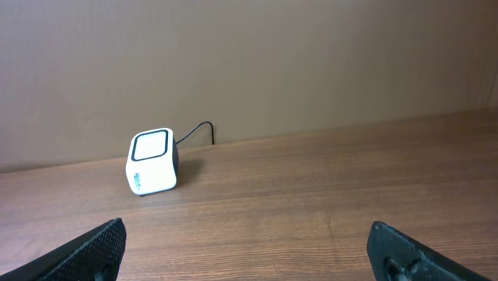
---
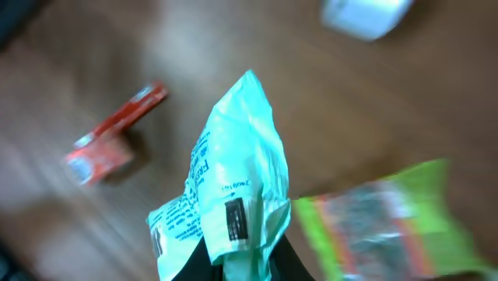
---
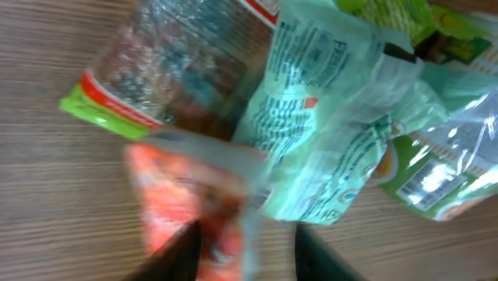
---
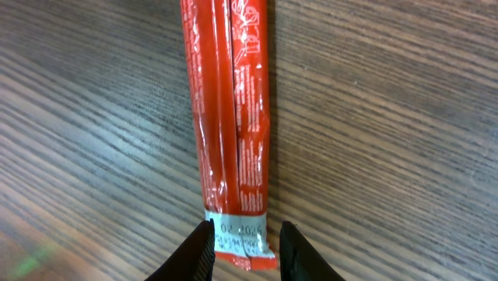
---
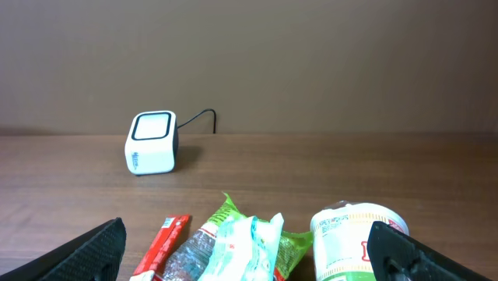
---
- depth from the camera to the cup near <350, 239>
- 0.222 m
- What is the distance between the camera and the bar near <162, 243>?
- 0.301 m
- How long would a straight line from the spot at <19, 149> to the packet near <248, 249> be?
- 0.689 m
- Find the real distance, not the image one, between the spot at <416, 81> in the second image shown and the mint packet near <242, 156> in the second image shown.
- 0.365 m
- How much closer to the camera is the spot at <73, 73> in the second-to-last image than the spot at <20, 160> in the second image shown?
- 0.262 m
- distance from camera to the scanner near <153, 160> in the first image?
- 0.477 m
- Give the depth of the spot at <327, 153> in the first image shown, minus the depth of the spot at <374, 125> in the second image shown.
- 0.180 m
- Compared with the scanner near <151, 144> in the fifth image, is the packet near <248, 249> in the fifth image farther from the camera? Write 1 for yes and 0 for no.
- 0
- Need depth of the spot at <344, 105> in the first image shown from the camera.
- 0.602 m
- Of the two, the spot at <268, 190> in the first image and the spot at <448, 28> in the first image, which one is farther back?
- the spot at <448, 28> in the first image
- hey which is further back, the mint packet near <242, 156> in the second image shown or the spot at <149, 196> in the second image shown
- the spot at <149, 196> in the second image shown
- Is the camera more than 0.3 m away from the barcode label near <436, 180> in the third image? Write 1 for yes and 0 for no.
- 0
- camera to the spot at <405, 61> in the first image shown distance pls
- 0.553 m
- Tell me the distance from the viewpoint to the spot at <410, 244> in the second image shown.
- 0.275 m
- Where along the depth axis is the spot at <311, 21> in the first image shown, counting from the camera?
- 0.525 m
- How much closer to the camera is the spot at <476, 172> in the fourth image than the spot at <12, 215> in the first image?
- 0.418 m
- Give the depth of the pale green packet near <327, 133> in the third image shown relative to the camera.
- 0.105 m
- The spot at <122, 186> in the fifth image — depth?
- 0.458 m
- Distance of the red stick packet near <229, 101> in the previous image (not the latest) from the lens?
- 0.087 m
